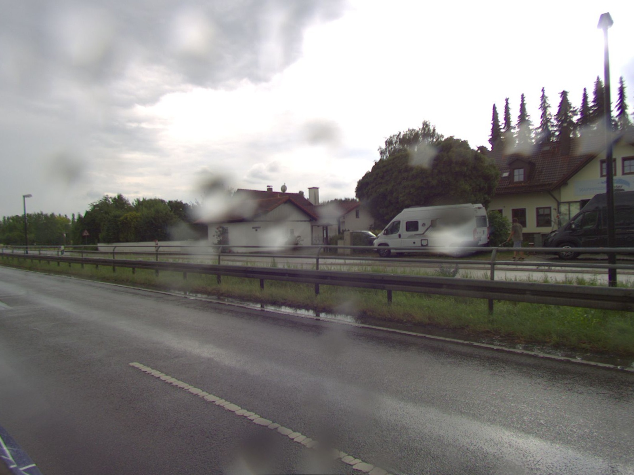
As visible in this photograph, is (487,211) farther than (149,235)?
No

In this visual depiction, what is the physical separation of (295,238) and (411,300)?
27.3 m

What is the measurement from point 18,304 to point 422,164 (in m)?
20.5

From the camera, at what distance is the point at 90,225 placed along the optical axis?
52699 mm

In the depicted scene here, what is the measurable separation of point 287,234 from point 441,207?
18100 millimetres

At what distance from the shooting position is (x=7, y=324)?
23.0ft

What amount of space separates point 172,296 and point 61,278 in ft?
31.5

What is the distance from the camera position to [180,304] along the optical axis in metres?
12.6

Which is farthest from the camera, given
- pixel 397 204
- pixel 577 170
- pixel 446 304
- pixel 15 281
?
pixel 577 170

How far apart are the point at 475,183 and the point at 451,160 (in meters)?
2.14

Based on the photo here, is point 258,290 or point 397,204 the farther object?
point 397,204

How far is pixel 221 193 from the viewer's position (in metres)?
44.1

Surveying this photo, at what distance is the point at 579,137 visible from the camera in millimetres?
31377

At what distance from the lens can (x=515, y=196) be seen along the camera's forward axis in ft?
98.6

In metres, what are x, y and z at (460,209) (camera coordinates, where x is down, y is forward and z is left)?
(-1.31, 19.24, -6.91)

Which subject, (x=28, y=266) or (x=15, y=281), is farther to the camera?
(x=28, y=266)

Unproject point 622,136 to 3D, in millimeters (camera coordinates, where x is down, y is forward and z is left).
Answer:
(-6140, 25072, -19061)

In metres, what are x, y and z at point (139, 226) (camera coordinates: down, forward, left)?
(-1.07, 39.79, 18.07)

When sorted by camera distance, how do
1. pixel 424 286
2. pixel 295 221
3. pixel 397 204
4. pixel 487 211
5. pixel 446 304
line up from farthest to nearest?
pixel 295 221
pixel 397 204
pixel 487 211
pixel 446 304
pixel 424 286

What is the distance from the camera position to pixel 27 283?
48.9ft

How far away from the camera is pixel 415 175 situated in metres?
23.2

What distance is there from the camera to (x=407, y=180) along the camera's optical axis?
955 inches

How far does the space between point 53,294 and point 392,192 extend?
61.1 feet
